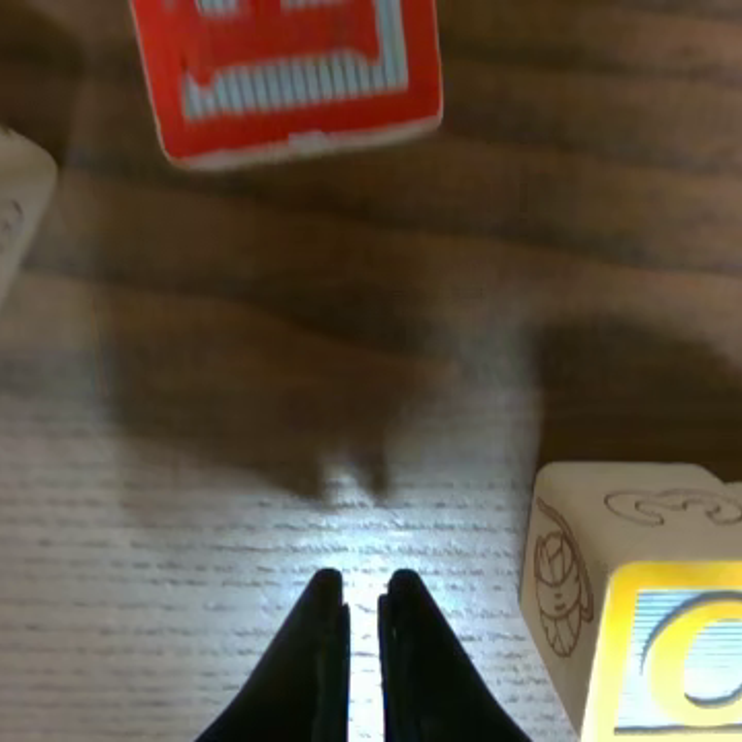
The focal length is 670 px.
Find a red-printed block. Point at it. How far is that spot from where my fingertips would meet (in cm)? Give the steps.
Where the fingertips would meet: pixel (352, 608), depth ≈ 9.5 cm
Red-printed block: pixel (287, 79), depth ≈ 6.5 cm
Forward = object depth - fingertip depth = 6.5 - 9.5 = -3.0 cm
Right of the fingertips ≈ -0.6 cm
Down from the fingertips ≈ -6.2 cm
Distance = √(forward² + right² + down²) = √((-3.0)² + (-0.6)² + (-6.2)²) = 6.9 cm
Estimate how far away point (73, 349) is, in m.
0.102
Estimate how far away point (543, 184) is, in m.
0.099
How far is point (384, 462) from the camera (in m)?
0.109
